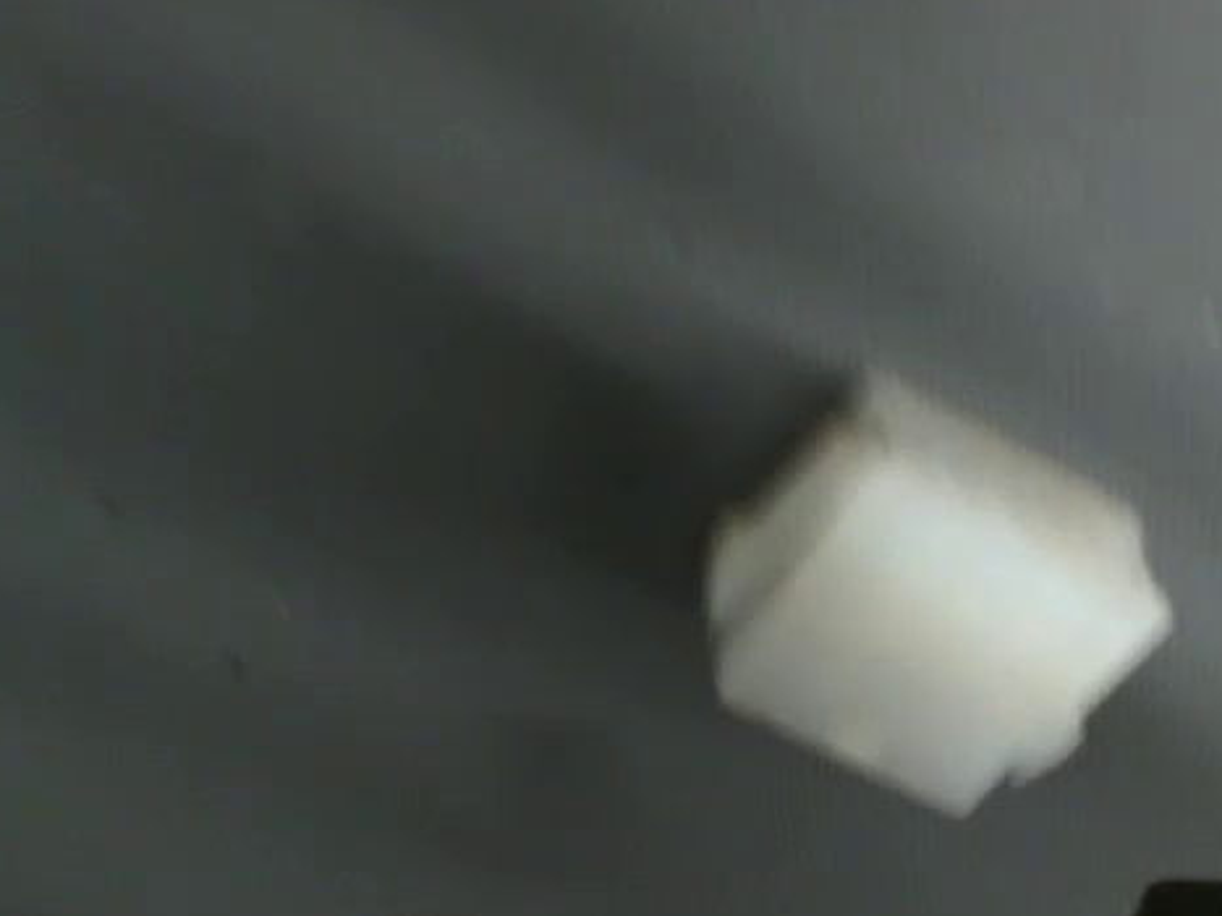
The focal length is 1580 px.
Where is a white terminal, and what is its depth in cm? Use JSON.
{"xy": [932, 595], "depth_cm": 11.1}
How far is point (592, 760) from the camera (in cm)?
13.5
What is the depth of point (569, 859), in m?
0.14
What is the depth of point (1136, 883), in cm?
14.3
